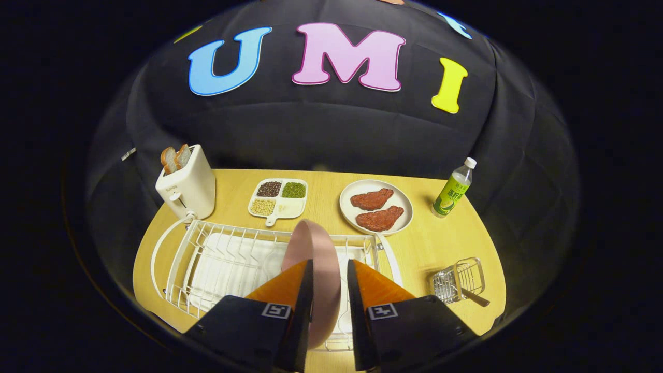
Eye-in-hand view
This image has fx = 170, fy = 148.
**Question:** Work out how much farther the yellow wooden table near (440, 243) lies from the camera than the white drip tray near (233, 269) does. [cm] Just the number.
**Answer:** 9.5

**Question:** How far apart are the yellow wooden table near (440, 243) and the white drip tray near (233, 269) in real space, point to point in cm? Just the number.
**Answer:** 49.8

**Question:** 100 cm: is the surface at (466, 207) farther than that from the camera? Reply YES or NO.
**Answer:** NO

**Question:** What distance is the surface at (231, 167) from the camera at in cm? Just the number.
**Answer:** 58.3

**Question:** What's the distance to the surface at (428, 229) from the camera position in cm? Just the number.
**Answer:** 40.7

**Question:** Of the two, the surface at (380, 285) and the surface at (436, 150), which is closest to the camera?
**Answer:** surface at (380, 285)

